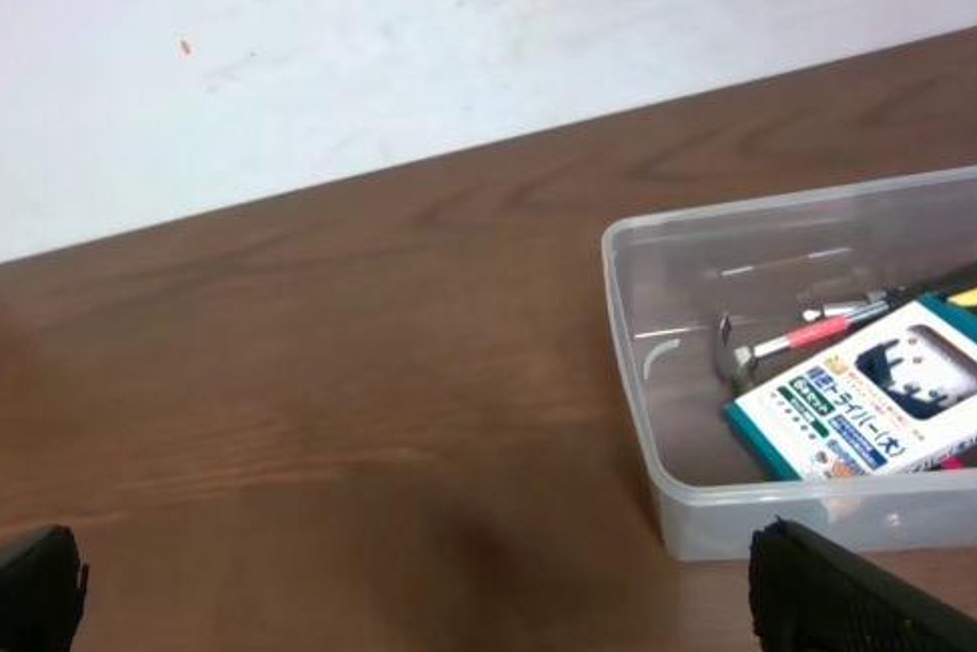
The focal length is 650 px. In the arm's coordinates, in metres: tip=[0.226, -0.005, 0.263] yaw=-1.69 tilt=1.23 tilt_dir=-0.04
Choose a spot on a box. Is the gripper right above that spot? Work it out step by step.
Box: pixel (755, 259)
Where the gripper would land: below the picture
Offset right in the picture: about 0.160 m
Offset up in the picture: about 0.267 m
Picture right, in the arm's axes = (cos(yaw), sin(yaw)) = (cos(-1.69), sin(-1.69)) = (-0.119, -0.993)
Picture up, in the arm's axes = (-sin(yaw), cos(yaw)) = (0.993, -0.119)
Move = offset right * picture right + offset up * picture up = 0.160 * (-0.119, -0.993) + 0.267 * (0.993, -0.119) = (0.246, -0.191) m
New position = tip + move = (0.226, -0.005) + (0.246, -0.191) = (0.472, -0.196) m
Distance to move = sqrt(0.246^2 + (-0.191)^2) = 0.311 m
Lined up (within 0.02 m)? 0.311 >= 0.02, so no
